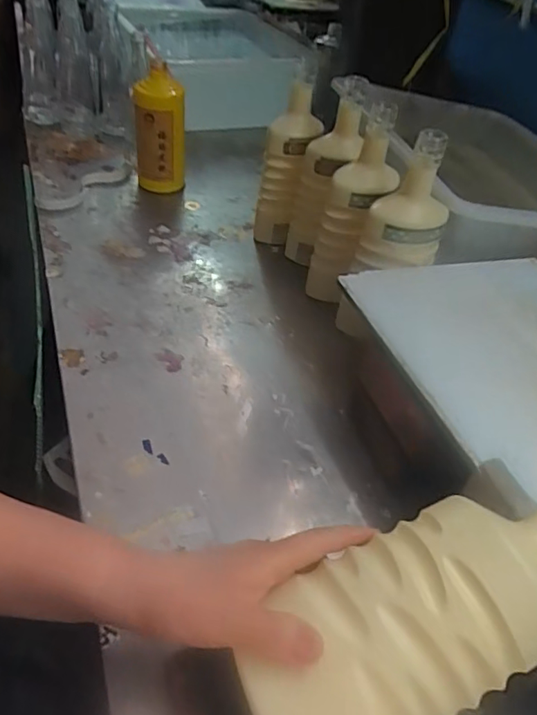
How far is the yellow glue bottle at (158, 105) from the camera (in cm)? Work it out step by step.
Edges: (148, 37), (148, 191)
True span ≈ 22.8 cm
Span in the image = 191 - 37 = 154 px
Focal length ≈ 530 px
Depth = focal length * true span / span in the image = 530 * 22.8 / 154 = 78.5 cm
